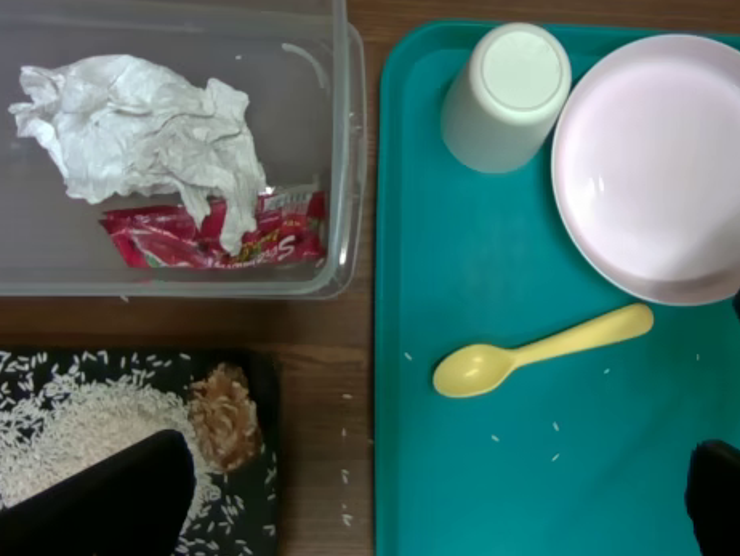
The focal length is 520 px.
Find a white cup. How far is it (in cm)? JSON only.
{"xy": [510, 88], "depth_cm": 27.9}
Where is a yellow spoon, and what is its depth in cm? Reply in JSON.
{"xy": [470, 372], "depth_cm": 35.0}
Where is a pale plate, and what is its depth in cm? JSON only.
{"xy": [681, 156], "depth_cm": 37.5}
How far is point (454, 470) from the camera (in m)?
0.359
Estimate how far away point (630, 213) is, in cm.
37.1
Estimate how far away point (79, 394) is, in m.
0.335
